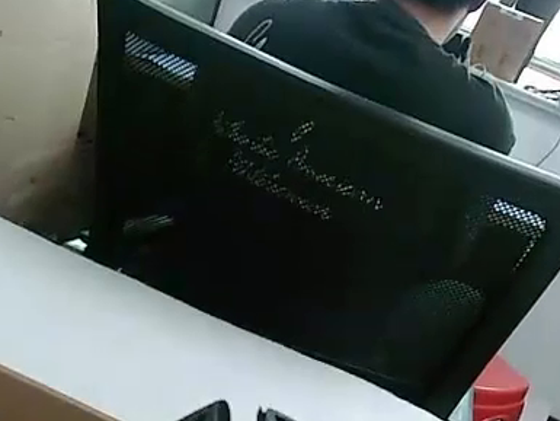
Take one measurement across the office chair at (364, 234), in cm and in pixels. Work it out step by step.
True size ~ 42.2 cm
Opposite edges: (97, 119), (531, 307)
Apparent size = sqrt((531 - 97)**2 + (307 - 119)**2) = 473 px
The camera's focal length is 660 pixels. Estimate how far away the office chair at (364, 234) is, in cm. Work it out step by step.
Distance = focal length * true size / apparent size = 660 * 42.2 / 473 = 58.9 cm
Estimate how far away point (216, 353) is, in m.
0.466
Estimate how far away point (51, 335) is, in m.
0.425
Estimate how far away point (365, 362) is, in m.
0.644
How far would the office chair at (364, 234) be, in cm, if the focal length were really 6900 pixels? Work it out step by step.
Distance = focal length * true size / apparent size = 6900 * 42.2 / 473 = 615.6 cm
